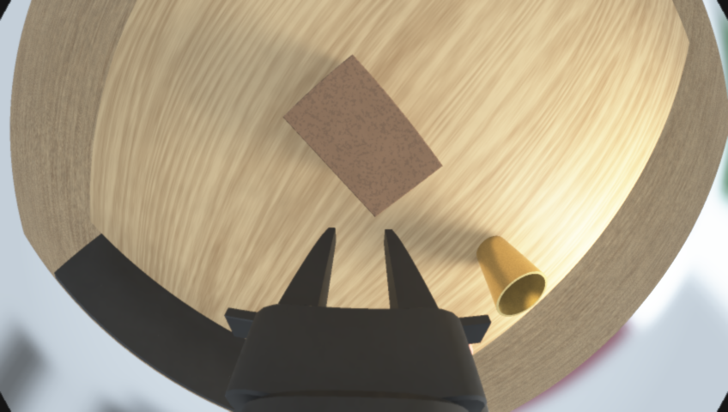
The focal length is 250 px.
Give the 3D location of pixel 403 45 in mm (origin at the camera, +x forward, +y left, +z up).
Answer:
(219, -40, 163)

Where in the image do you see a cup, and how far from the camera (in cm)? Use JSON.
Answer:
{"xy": [506, 271], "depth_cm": 24.1}

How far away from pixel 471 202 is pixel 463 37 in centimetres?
19.1

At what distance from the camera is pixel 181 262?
0.332 m

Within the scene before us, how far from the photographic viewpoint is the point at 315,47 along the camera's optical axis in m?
0.220

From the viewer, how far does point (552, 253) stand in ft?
1.069

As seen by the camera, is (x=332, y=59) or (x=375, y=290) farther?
(x=375, y=290)

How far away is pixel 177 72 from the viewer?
22.0cm

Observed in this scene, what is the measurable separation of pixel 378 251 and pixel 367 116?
0.629 feet

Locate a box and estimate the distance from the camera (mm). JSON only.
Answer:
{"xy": [363, 136], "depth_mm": 173}

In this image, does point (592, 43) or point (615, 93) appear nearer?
point (592, 43)

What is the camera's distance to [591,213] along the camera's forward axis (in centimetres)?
29.7

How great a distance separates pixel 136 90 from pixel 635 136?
2.533 feet

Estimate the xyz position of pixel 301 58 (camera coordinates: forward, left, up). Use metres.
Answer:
(0.225, 0.064, 0.151)

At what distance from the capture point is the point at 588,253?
1.399 metres

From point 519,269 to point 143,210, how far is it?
52.1cm

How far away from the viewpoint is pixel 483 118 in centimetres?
24.9

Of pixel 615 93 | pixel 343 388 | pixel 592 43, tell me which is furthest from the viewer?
pixel 615 93

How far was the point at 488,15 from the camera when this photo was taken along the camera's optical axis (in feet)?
0.654
